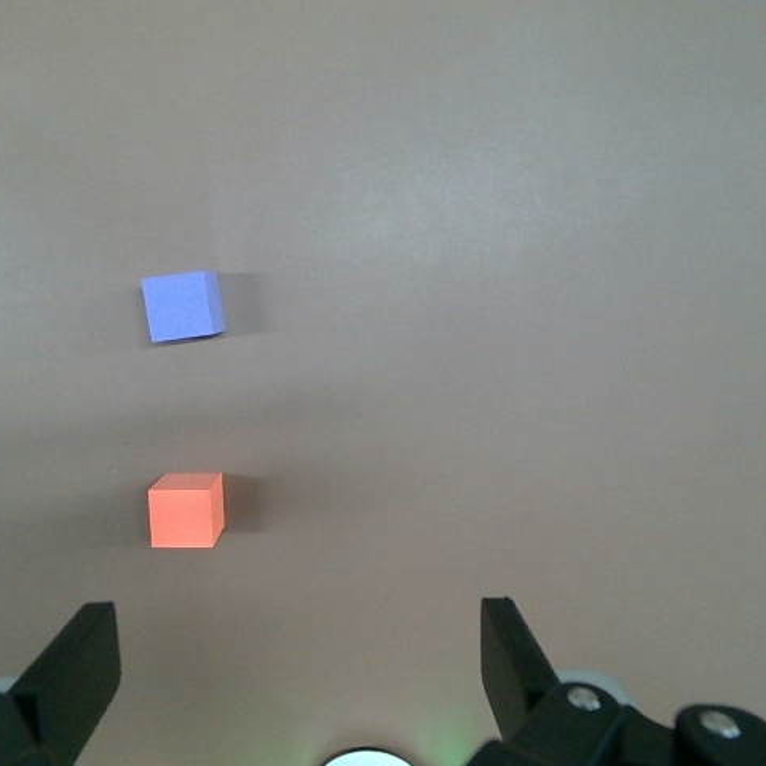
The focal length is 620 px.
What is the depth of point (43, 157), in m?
0.62
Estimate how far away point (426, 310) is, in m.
0.64
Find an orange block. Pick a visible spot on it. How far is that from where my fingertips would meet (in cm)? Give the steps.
Where the fingertips would meet: at (300, 610), depth ≈ 16.4 cm
Orange block: at (185, 501), depth ≈ 61.2 cm
Forward = object depth - fingertip depth = 61.2 - 16.4 = 44.8 cm
Right of the fingertips ≈ -14.3 cm
Down from the fingertips ≈ 5.6 cm
Straight-line distance = sqrt(forward^2 + right^2 + down^2) = sqrt(44.8^2 + (-14.3)^2 + 5.6^2) = 47.4 cm
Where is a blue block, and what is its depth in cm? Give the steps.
Position in the image: (182, 302)
Edge pixels: (179, 274), (188, 337)
Span in the image = sqrt((188 - 179)^2 + (337 - 274)^2) = 64 px
True span ≈ 6.0 cm
Depth = focal length * true span / span in the image = 620 * 6.0 / 64 = 58.1 cm
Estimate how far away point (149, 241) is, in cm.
63.0
